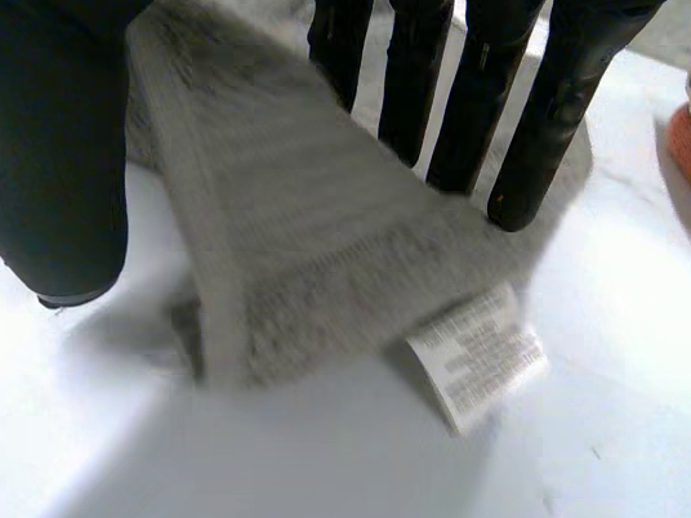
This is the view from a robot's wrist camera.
Who's farther from the camera here, the spot at pixel <618, 303> or the spot at pixel <607, 116>?
spot at pixel <607, 116>
Work out how far the white label @ <478, 356> is from the camera's viewpoint. (Unit: inches) Round it. Digits only.
6
Let me know the depth of the spot at pixel <268, 407>. (Unit: inches) Round it. Digits only.
5
Which is closer: the spot at pixel <270, 487>, the spot at pixel <527, 311>?
spot at pixel <270, 487>
What's the camera's distance to the spot at pixel <201, 416> in inches? Round it. Digits only.
5
Find the depth of the spot at pixel <72, 447>. (Unit: inches) Round it. Digits only.
4
